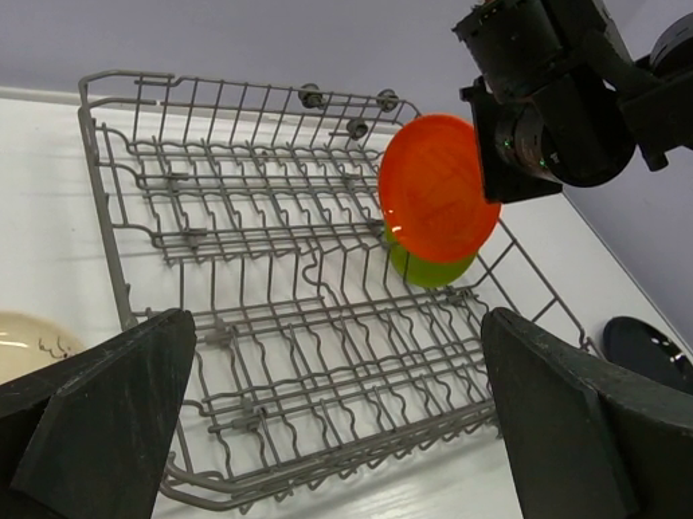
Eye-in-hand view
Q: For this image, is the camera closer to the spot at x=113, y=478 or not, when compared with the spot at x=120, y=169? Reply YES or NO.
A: YES
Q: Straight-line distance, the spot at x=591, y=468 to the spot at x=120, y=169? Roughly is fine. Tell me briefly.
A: Close to 581 mm.
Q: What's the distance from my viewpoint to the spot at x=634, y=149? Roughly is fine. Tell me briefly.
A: The camera is 295 mm from the spot at x=634, y=149.
